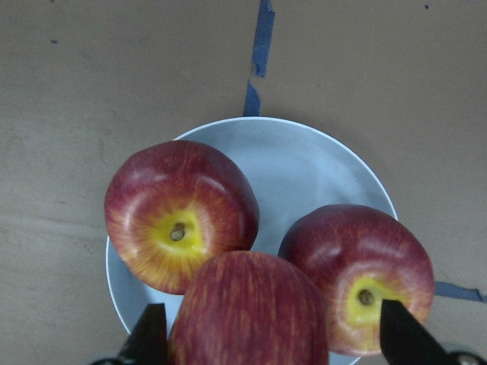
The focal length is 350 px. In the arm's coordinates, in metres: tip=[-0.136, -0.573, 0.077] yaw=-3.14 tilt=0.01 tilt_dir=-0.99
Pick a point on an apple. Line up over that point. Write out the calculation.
Apple: at (181, 207)
Going straight down, the gripper lands at: (264, 259)
Gap right in the picture ≈ -0.040 m
Gap up in the picture ≈ 0.048 m
Picture right, in the arm's axes = (cos(yaw), sin(yaw)) = (cos(-3.14), sin(-3.14)) = (-1.000, -0.002)
Picture up, in the arm's axes = (-sin(yaw), cos(yaw)) = (0.002, -1.000)
Move = gap right × picture right + gap up × picture up = -0.040 × (-1.000, -0.002) + 0.048 × (0.002, -1.000) = (0.040, -0.048) m
Target = tip + move = (-0.136, -0.573) + (0.040, -0.048) = (-0.096, -0.621) m
Distance to move = √(0.040² + (-0.048)²) = 0.062 m
Already lined up (within 0.02 m)? 0.062 ≥ 0.02, so no
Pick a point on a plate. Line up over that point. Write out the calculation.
Plate: at (298, 170)
Going straight down, the gripper lands at: (264, 259)
Gap right in the picture ≈ 0.021 m
Gap up in the picture ≈ 0.060 m
Picture right, in the arm's axes = (cos(yaw), sin(yaw)) = (cos(-3.14), sin(-3.14)) = (-1.000, -0.002)
Picture up, in the arm's axes = (-sin(yaw), cos(yaw)) = (0.002, -1.000)
Move = gap right × picture right + gap up × picture up = 0.021 × (-1.000, -0.002) + 0.060 × (0.002, -1.000) = (-0.021, -0.060) m
Target = tip + move = (-0.136, -0.573) + (-0.021, -0.060) = (-0.157, -0.633) m
Distance to move = √((-0.021)² + (-0.060)²) = 0.064 m
Already lined up (within 0.02 m)? 0.064 ≥ 0.02, so no
